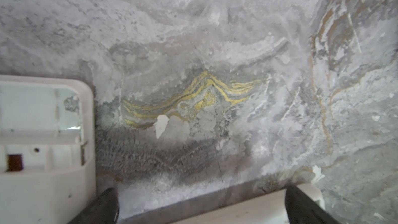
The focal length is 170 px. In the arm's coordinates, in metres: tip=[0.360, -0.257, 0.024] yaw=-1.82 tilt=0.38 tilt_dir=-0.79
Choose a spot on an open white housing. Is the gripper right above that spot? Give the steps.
Open white housing: pixel (28, 179)
Where the gripper would land: (194, 183)
Gap right in the image: about -0.076 m
Gap up in the image: about 0.021 m
Image right, in the arm's axes = (cos(yaw), sin(yaw)) = (cos(-1.82), sin(-1.82)) = (-0.247, -0.969)
Image up, in the arm's axes = (-sin(yaw), cos(yaw)) = (0.969, -0.247)
Move = gap right * image right + gap up * image up = -0.076 * (-0.247, -0.969) + 0.021 * (0.969, -0.247) = (0.039, 0.068) m
Goal = tip + move = (0.360, -0.257) + (0.039, 0.068) = (0.399, -0.189) m
Length of the move = sqrt(0.039^2 + 0.068^2) = 0.078 m
Lined up (within 0.02 m)? 0.078 >= 0.02, so no
